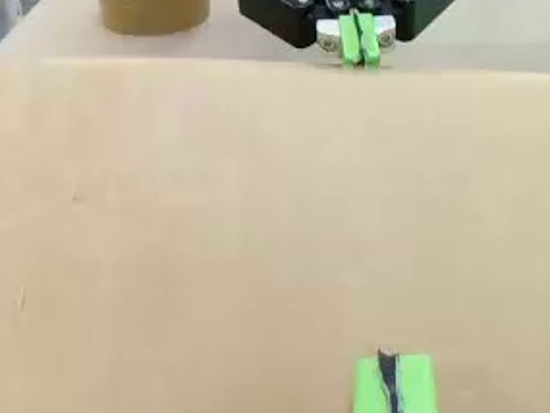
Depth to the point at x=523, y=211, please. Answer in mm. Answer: 177 mm or so.
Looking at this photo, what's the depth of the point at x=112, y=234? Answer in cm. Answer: Somewhere near 18.5 cm.
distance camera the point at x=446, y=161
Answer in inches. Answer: It's about 7.0 in away.
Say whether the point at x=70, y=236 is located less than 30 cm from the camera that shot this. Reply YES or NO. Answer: YES
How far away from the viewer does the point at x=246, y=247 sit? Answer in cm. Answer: Approximately 17.9 cm.
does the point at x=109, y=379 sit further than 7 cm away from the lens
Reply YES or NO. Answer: YES
